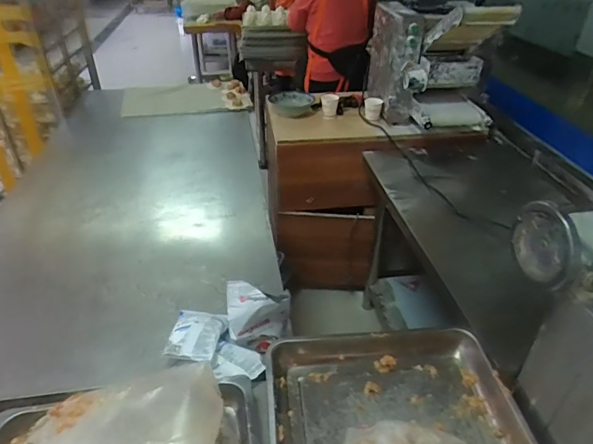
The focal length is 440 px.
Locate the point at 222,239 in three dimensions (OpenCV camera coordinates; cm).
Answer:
(-20.0, 4.7, 118.8)

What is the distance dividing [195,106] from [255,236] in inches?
43.51

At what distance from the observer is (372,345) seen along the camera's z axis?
2.641ft

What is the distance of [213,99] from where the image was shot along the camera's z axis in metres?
2.101

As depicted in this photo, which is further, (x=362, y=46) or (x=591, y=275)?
(x=362, y=46)

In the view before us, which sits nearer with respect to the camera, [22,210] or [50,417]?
[50,417]

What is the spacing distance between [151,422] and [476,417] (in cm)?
50.5

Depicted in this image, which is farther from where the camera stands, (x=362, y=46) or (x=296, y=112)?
(x=362, y=46)

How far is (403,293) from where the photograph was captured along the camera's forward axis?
182.4 centimetres

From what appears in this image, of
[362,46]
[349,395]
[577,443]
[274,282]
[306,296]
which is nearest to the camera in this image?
[577,443]

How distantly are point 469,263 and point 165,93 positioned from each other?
1.692 metres

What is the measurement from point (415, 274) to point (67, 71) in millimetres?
1884

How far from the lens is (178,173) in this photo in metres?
1.535

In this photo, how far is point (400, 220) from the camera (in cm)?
130.9

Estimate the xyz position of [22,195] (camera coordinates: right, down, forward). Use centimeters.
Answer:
(-87.6, -8.3, 140.4)

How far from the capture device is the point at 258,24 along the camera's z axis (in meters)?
2.725

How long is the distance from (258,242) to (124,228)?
1.318ft

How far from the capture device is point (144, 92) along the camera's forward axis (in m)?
2.162

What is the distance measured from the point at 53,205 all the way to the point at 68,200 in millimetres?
49

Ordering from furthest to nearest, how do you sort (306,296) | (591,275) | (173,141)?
(306,296)
(173,141)
(591,275)

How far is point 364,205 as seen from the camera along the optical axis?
1782mm

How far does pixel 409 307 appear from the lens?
1.773 m

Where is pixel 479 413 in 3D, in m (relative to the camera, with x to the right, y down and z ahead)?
(0.297, 0.312, 0.715)
